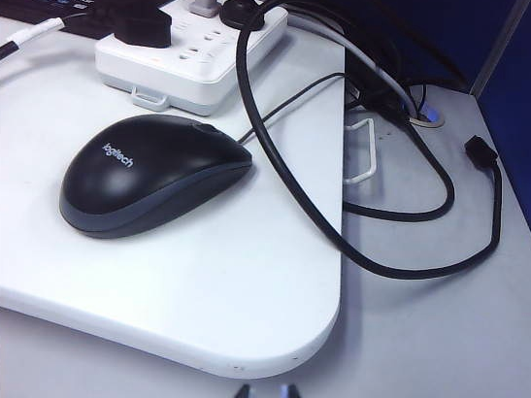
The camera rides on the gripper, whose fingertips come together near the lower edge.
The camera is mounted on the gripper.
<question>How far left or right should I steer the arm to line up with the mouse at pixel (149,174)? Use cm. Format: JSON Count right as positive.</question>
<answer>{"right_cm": -7.2}</answer>
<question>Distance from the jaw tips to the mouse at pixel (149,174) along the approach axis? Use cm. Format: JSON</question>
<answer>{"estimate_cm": 13.1}</answer>
